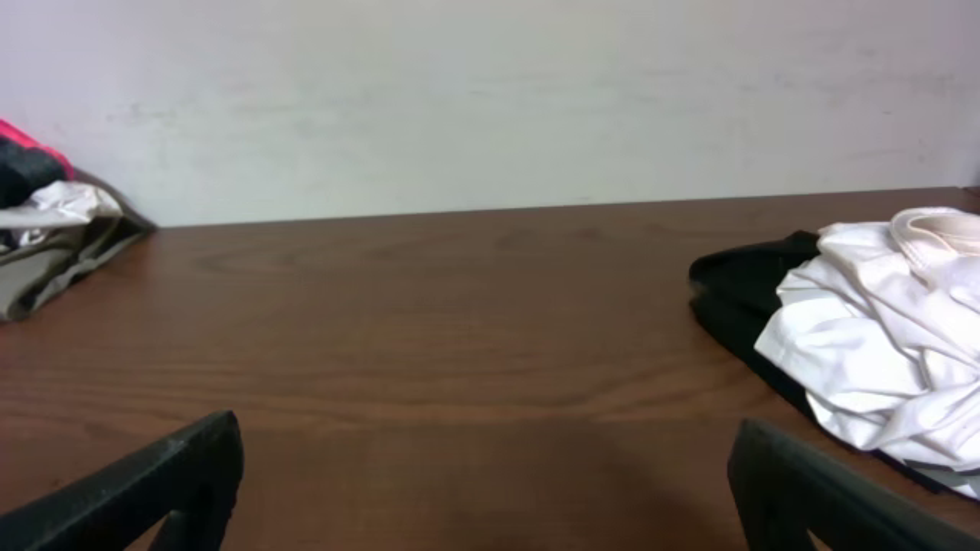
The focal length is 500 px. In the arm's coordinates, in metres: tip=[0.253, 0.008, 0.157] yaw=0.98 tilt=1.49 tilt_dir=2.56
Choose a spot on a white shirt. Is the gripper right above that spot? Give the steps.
White shirt: at (888, 337)
Going straight down, the gripper lands: below the picture
Gap right in the picture ≈ 0.214 m
Gap up in the picture ≈ 0.160 m
Picture right, in the arm's axes = (cos(yaw), sin(yaw)) = (cos(0.98), sin(0.98)) = (0.557, 0.830)
Picture up, in the arm's axes = (-sin(yaw), cos(yaw)) = (-0.830, 0.557)
Move = gap right × picture right + gap up × picture up = 0.214 × (0.557, 0.830) + 0.160 × (-0.830, 0.557) = (-0.014, 0.267) m
Goal = tip + move = (0.253, 0.008) + (-0.014, 0.267) = (0.239, 0.275) m
Distance to move = √((-0.014)² + 0.267²) = 0.267 m
Lined up (within 0.02 m)? 0.267 ≥ 0.02, so no
